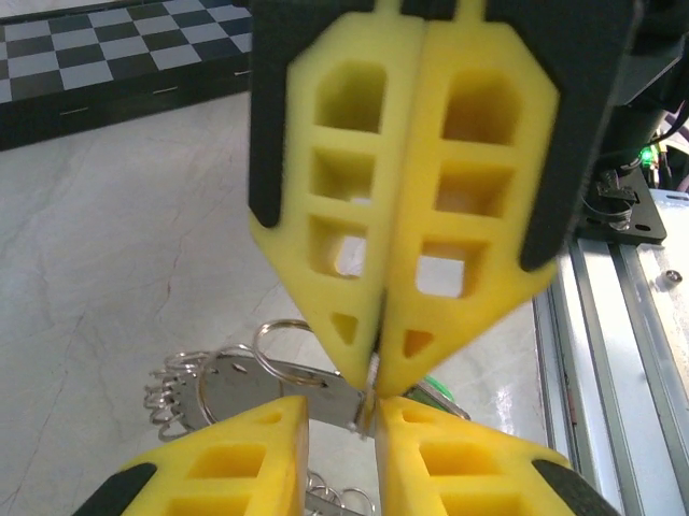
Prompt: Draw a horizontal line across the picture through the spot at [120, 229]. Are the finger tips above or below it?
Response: In the picture, the finger tips are below the spot at [120, 229].

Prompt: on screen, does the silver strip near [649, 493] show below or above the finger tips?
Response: The silver strip near [649, 493] appears below the finger tips in the photo.

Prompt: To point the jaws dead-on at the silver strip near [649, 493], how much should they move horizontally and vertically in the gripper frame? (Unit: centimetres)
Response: The alignment correction needed for the silver strip near [649, 493] in the tool frame is 15.1 centimetres to the right and 12.0 centimetres down.

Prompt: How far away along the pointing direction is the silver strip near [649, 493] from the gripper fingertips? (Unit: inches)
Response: The axial distance from the jaws to the silver strip near [649, 493] is 2.6 inches.

